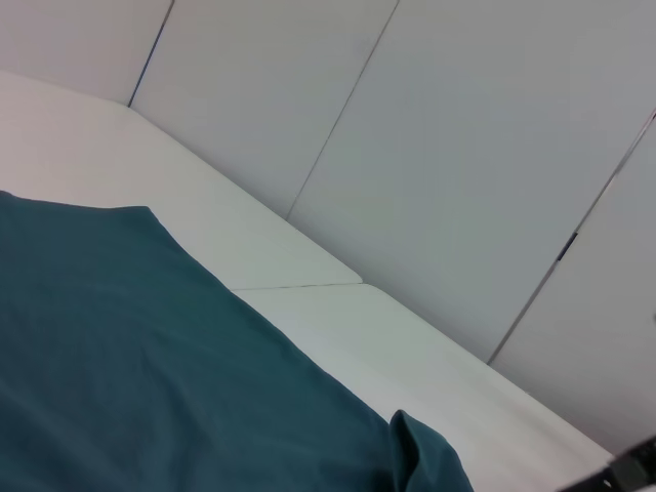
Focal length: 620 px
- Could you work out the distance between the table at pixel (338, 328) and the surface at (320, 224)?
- That's roughly 32.5 cm.
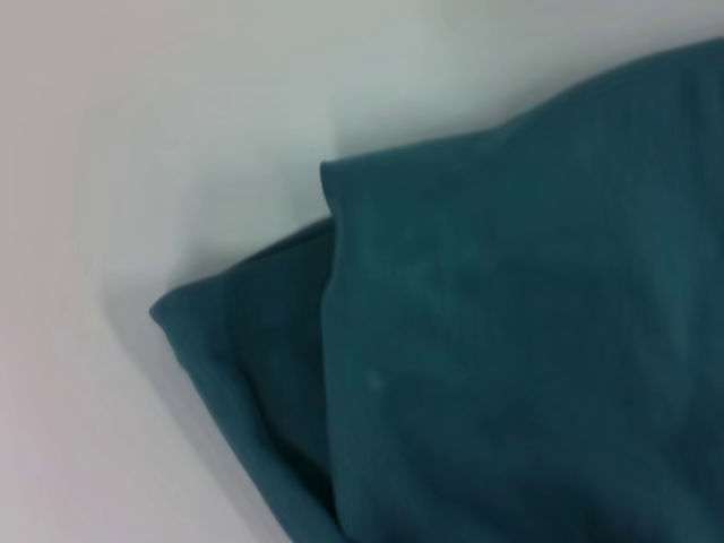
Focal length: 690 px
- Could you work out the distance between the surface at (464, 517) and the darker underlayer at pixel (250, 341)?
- That's roughly 7.8 cm.
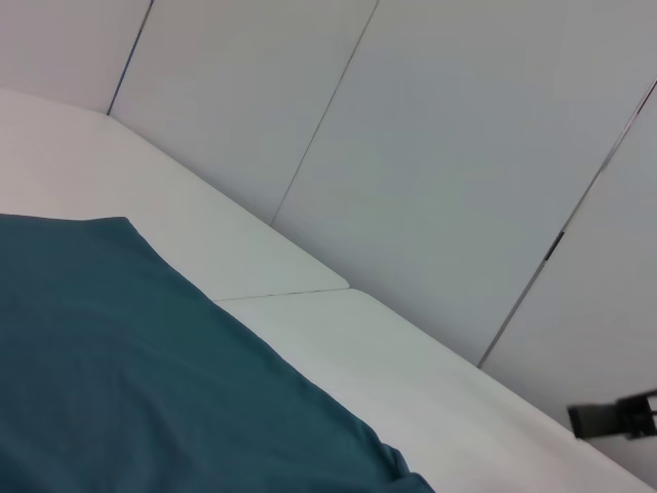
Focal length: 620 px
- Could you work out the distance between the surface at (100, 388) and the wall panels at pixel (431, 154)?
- That's roughly 59.1 cm.
